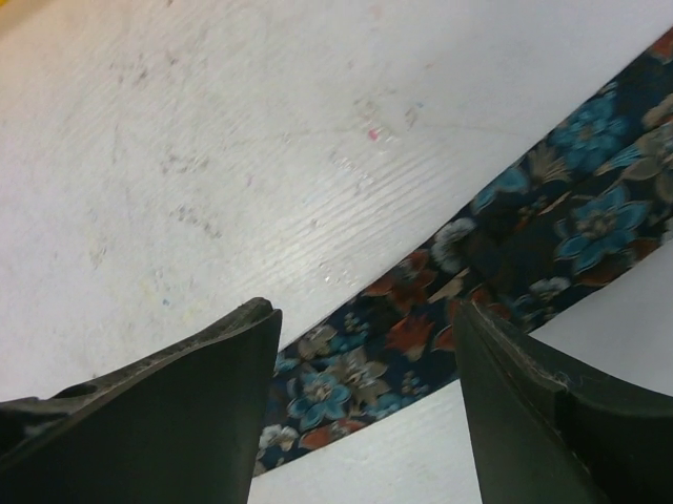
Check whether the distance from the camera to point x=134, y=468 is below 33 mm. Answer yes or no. no
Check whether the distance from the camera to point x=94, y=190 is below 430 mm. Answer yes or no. yes
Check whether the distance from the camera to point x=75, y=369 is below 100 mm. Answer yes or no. no
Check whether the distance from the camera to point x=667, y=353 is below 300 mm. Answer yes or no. yes
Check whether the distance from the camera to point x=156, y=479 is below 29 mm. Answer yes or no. no
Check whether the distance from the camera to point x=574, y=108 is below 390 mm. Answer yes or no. yes
